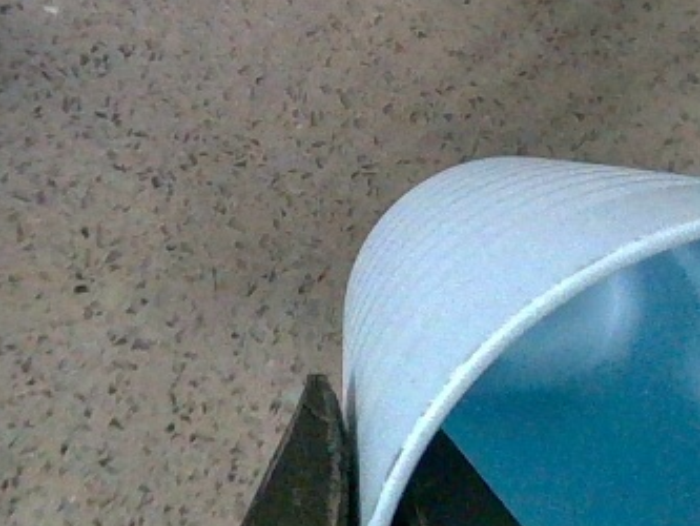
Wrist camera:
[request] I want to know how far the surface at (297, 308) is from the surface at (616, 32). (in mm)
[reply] ~103 mm
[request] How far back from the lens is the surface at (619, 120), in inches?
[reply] ~8 in
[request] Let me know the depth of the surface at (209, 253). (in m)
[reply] ~0.18 m
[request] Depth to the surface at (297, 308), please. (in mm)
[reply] ~182 mm
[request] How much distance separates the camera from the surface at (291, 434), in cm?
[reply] ~9 cm
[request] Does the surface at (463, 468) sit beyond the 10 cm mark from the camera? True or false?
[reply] false
